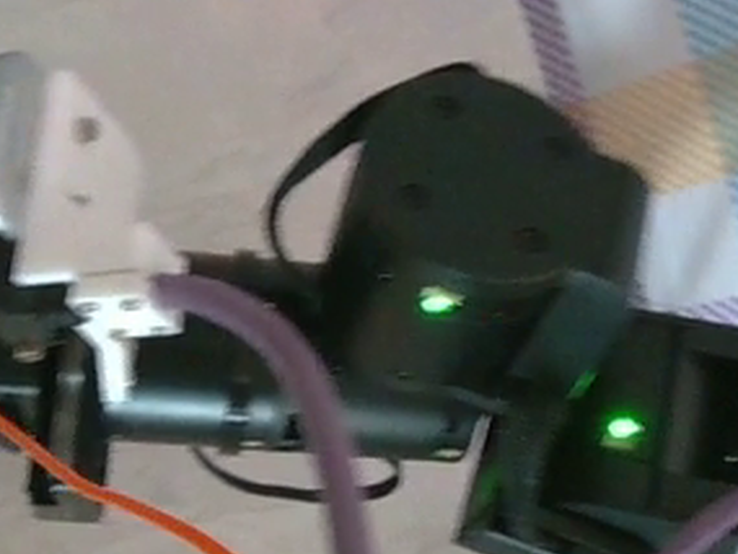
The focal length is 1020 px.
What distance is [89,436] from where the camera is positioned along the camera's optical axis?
0.843ft

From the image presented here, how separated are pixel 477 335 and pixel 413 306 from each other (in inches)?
0.70

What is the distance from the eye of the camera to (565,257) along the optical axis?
0.22m

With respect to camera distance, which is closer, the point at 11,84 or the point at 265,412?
the point at 11,84

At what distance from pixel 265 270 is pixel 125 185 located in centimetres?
5.2

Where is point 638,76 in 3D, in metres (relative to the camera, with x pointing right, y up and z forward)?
(0.199, 0.148, 0.767)

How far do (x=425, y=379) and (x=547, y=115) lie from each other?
2.73 inches

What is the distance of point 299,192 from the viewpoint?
525 mm

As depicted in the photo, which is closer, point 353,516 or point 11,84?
point 353,516

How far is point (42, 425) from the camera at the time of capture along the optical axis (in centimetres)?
25.6

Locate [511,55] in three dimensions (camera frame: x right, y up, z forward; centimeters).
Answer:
(9.7, 15.0, 70.3)

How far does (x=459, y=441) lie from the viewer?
0.29 meters

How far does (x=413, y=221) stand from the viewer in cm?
21.9

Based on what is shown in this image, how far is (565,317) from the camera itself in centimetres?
23.0

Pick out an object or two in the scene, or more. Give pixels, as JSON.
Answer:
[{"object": "orange cable", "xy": [146, 513]}]

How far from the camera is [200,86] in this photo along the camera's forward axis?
0.49 m

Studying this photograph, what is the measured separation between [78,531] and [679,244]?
0.54 m

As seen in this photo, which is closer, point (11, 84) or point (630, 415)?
point (11, 84)
